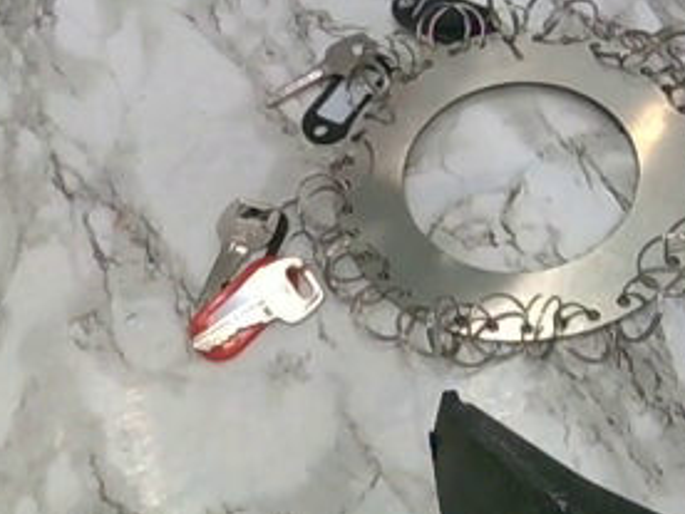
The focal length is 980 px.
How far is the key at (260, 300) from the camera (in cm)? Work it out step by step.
Physical size ≈ 5.1 cm
Edge pixels: (191, 337), (310, 275)
Size in pixels = √((310 − 191)² + (337 − 275)²) = 134 px
Depth = focal length × physical size / size in pixels = 980 × 5.1 / 134 = 37.3 cm
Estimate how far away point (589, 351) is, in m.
0.332
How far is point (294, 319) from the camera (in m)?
0.369
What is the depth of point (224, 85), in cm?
43.5
